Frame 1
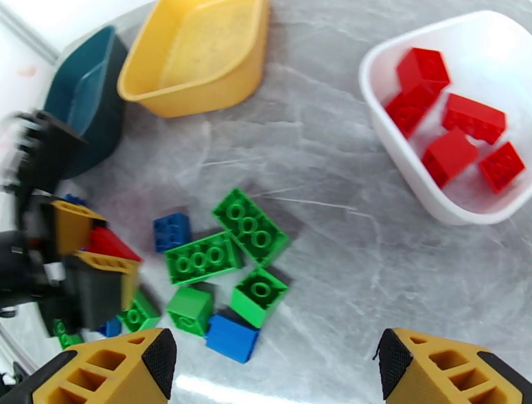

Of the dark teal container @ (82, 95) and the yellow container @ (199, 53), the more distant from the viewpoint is the dark teal container.
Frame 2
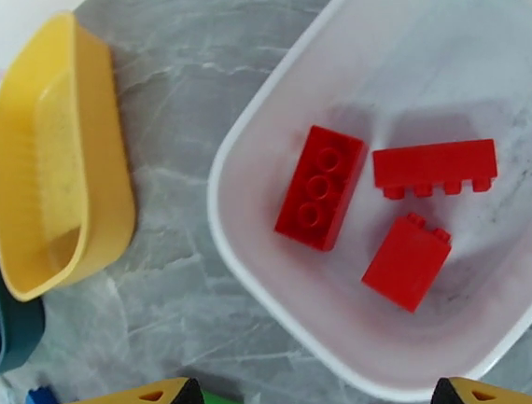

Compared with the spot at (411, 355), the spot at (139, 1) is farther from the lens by 16cm.
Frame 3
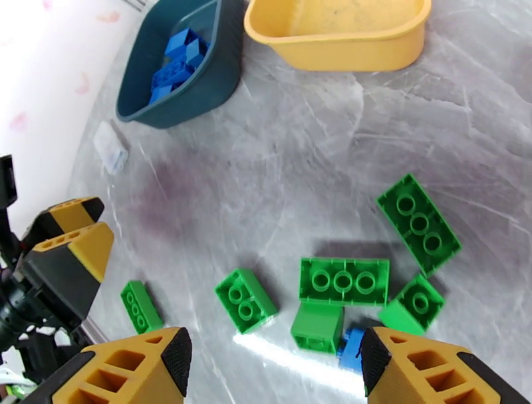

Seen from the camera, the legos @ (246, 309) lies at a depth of 22cm.
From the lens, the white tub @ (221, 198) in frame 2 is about 19cm away.
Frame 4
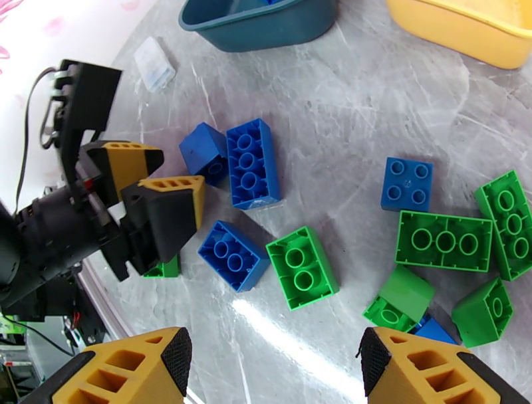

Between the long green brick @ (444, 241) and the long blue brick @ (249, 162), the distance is 15cm.
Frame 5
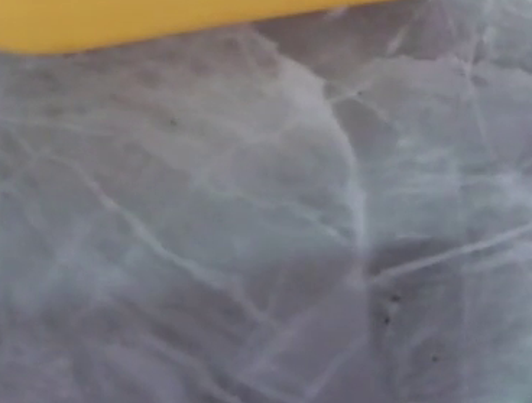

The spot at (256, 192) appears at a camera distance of 12cm.
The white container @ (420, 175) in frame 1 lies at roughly 16cm from the camera.
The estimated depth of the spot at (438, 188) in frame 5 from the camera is 13cm.
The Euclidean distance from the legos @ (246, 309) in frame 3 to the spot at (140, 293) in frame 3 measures 15cm.
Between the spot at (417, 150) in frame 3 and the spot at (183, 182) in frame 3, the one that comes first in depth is the spot at (417, 150) in frame 3.
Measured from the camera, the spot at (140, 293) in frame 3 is 28cm away.
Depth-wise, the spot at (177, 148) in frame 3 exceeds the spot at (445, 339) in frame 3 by 16cm.
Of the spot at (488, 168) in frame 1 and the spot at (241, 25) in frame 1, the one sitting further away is the spot at (241, 25) in frame 1.
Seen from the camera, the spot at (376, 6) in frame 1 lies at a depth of 29cm.
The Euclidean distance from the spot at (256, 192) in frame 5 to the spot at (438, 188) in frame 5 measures 4cm.
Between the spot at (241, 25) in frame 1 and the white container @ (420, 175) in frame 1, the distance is 30cm.
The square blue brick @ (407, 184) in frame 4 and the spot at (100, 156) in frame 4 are 24cm apart.
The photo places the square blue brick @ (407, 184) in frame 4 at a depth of 16cm.
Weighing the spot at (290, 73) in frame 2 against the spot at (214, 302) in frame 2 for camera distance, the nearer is the spot at (290, 73) in frame 2.
